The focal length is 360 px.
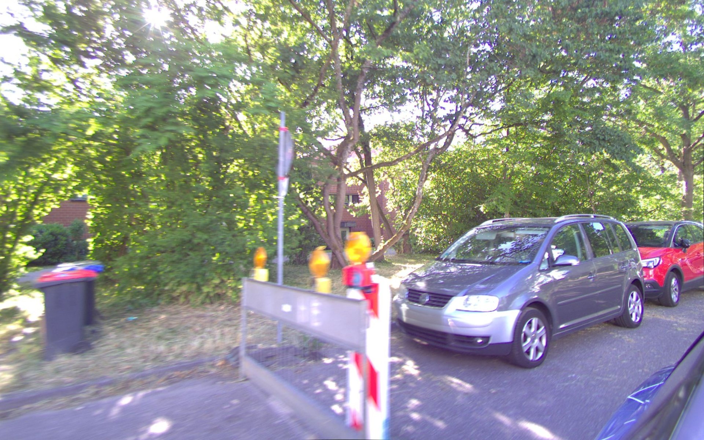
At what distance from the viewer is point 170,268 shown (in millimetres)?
6140

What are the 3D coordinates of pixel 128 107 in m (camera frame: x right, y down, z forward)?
(-2.71, -1.29, 4.50)

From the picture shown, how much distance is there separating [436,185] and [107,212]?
12275 millimetres

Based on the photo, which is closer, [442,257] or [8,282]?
[442,257]

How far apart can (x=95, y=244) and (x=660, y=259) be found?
13.2 metres

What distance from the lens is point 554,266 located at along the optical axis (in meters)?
4.26

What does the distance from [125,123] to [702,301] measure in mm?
10272

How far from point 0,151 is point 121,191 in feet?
8.23

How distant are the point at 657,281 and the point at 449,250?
14.0 feet

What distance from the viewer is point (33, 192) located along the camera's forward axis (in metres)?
8.41

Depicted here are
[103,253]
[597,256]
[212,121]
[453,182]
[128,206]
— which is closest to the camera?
[597,256]

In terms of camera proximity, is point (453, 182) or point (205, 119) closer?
point (205, 119)

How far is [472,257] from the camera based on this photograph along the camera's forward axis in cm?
493

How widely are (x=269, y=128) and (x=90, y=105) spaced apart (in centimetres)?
226

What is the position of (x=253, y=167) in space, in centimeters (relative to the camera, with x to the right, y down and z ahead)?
(-143, -72, 553)

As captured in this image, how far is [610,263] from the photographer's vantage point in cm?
493

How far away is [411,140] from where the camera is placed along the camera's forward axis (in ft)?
47.3

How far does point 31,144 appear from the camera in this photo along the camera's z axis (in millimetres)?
4581

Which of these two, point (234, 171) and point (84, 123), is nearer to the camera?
point (84, 123)

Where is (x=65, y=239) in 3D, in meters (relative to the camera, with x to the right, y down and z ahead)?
(-12.41, 1.00, 16.01)

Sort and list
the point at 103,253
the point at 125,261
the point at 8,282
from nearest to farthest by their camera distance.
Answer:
the point at 125,261, the point at 8,282, the point at 103,253

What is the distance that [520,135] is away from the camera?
10.8 meters

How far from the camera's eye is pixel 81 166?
549cm
